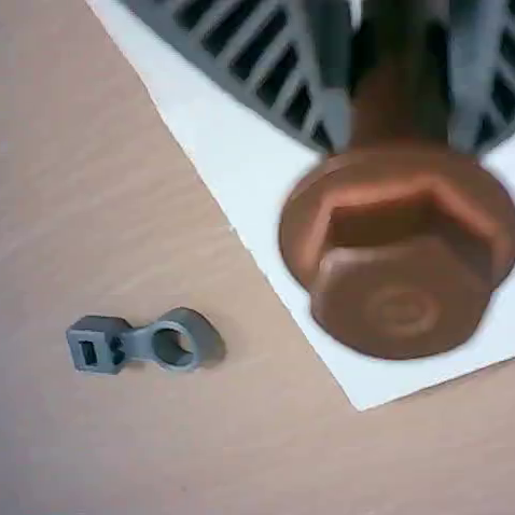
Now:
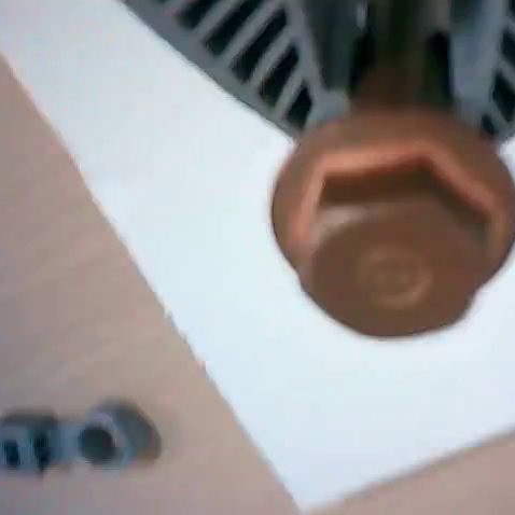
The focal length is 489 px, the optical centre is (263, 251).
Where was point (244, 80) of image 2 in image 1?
on the gripper
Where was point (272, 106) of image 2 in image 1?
on the gripper
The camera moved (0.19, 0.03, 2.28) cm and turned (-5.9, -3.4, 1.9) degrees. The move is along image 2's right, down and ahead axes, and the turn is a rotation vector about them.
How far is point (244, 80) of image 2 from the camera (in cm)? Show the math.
Same point in image 1: it moves with the camera, so can't triangulate
Depth ≈ 7.0 cm
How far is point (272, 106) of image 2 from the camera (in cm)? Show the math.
Same point in image 1: it moves with the camera, so can't triangulate
Depth ≈ 7.5 cm
